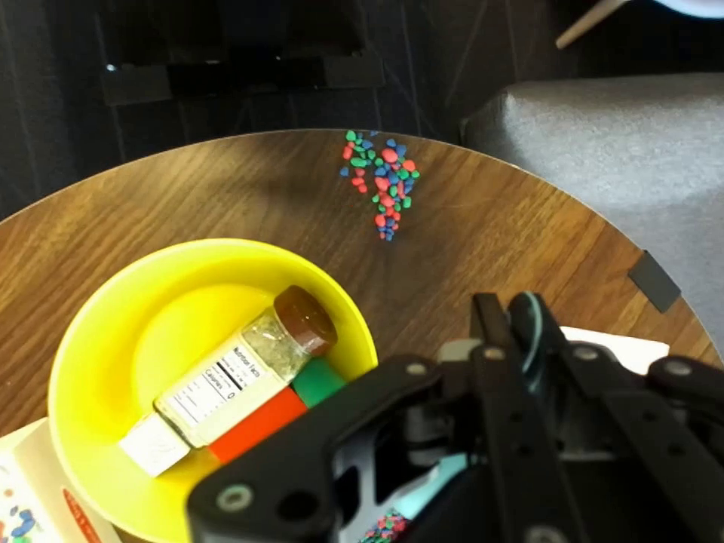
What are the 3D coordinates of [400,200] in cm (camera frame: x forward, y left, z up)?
(39.8, -2.8, 5.1)

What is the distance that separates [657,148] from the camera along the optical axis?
1183mm

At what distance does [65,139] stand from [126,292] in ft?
3.473

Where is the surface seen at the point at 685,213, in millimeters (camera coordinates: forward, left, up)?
(1208, -736, 134)

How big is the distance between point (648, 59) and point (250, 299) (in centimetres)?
165.4

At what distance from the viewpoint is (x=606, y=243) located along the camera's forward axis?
43.7 cm

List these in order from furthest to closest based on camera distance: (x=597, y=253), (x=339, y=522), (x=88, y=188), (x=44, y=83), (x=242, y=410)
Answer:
(x=44, y=83), (x=597, y=253), (x=88, y=188), (x=242, y=410), (x=339, y=522)

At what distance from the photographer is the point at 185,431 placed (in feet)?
1.080

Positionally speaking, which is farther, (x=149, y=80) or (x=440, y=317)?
(x=149, y=80)

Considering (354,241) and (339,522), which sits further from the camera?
(354,241)

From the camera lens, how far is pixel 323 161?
386 millimetres

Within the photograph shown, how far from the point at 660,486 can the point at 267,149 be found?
13.34 inches

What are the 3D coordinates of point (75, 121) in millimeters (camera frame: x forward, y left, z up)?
(1211, 597, 313)

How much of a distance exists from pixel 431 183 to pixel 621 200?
92.9 cm

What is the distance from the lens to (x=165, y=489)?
13.33 inches

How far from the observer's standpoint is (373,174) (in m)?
0.392

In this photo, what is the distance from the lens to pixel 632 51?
61.71 inches

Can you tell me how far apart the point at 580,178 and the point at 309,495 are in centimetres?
118.6

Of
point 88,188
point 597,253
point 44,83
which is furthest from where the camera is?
point 44,83

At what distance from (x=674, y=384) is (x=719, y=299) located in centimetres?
137.3

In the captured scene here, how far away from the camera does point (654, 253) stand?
1197 millimetres

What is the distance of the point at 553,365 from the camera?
0.128 metres

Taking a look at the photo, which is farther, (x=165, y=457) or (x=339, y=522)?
(x=165, y=457)
